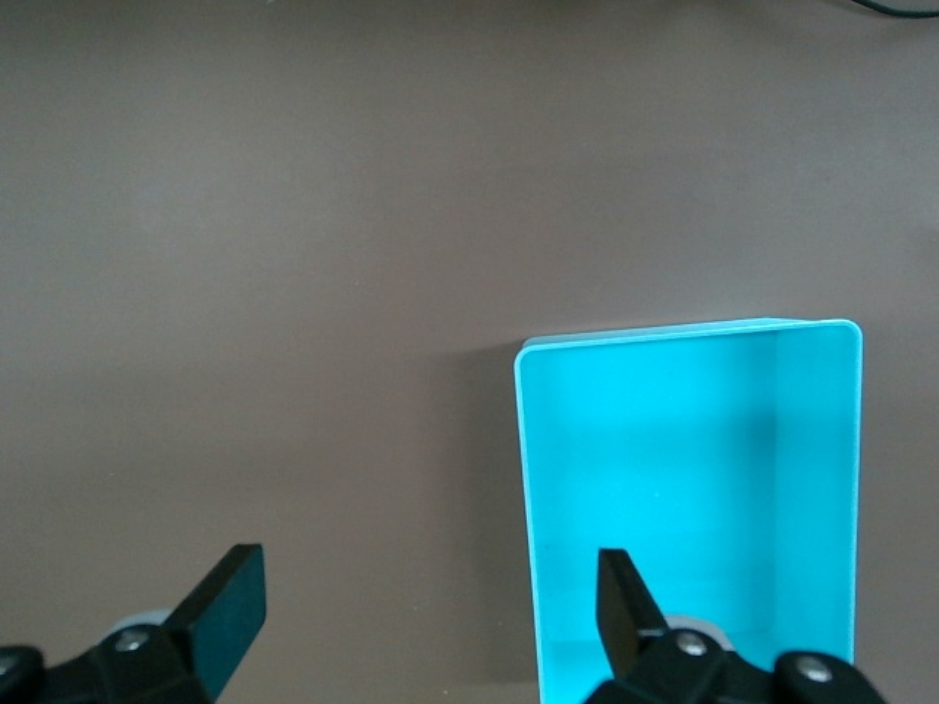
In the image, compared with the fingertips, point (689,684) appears lower.
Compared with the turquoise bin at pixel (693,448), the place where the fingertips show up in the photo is lower.
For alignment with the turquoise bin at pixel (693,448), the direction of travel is right.
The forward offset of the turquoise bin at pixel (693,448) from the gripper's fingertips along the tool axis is 33.4 cm.
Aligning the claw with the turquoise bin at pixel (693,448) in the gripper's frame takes 21.0 cm right and 6.3 cm down.
